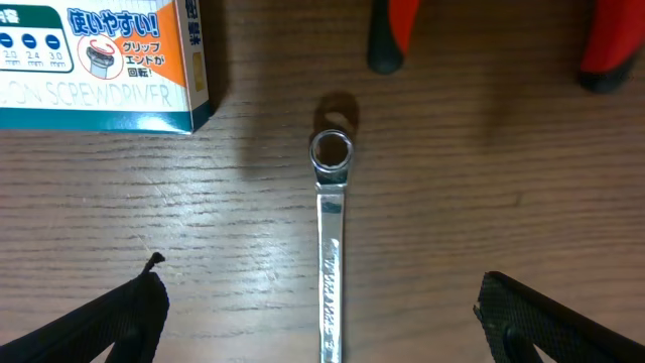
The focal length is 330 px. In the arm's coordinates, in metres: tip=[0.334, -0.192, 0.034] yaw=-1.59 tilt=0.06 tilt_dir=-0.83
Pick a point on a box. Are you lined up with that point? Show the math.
Box: at (104, 71)
Going straight down, the gripper lands at: (315, 225)
Gap right in the image ≈ -0.060 m
Gap up in the image ≈ 0.061 m
Image right, in the arm's axes = (cos(yaw), sin(yaw)) = (cos(-1.59), sin(-1.59)) = (-0.019, -1.000)
Image up, in the arm's axes = (-sin(yaw), cos(yaw)) = (1.000, -0.019)
Move = gap right × image right + gap up × image up = -0.060 × (-0.019, -1.000) + 0.061 × (1.000, -0.019) = (0.062, 0.059) m
New position = tip + move = (0.334, -0.192) + (0.062, 0.059) = (0.396, -0.133) m
Length of the move = √(0.062² + 0.059²) = 0.086 m
Lined up (within 0.02 m)? 0.086 ≥ 0.02, so no
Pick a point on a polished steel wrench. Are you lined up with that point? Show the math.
Polished steel wrench: at (330, 172)
Going straight down, the gripper lands at: (315, 225)
Gap right in the image ≈ 0.004 m
Gap up in the image ≈ 0.027 m
Image right, in the arm's axes = (cos(yaw), sin(yaw)) = (cos(-1.59), sin(-1.59)) = (-0.019, -1.000)
Image up, in the arm's axes = (-sin(yaw), cos(yaw)) = (1.000, -0.019)
Move = gap right × image right + gap up × image up = 0.004 × (-0.019, -1.000) + 0.027 × (1.000, -0.019) = (0.027, -0.005) m
New position = tip + move = (0.334, -0.192) + (0.027, -0.005) = (0.361, -0.197) m
Length of the move = √(0.027² + (-0.005)²) = 0.027 m
Lined up (within 0.02 m)? 0.027 ≥ 0.02, so no
